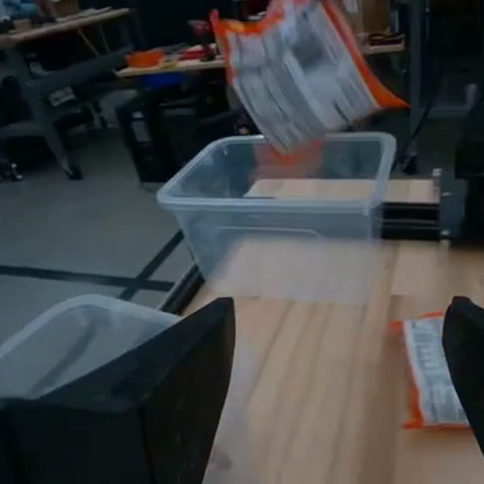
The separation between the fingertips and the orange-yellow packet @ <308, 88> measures 25.3 cm.
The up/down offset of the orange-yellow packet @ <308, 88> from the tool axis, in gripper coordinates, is 5.6 cm up.
